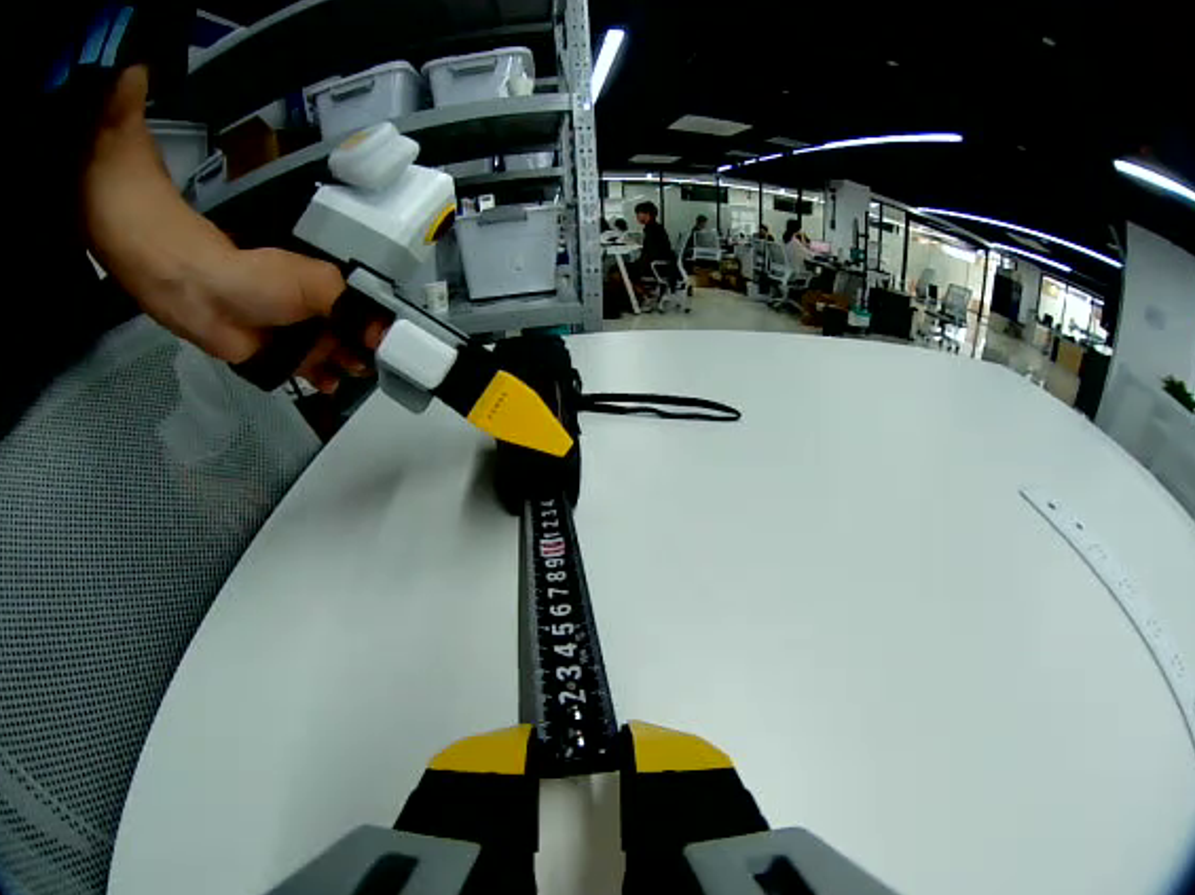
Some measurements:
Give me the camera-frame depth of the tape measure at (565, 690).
5 in
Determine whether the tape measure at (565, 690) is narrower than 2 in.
yes
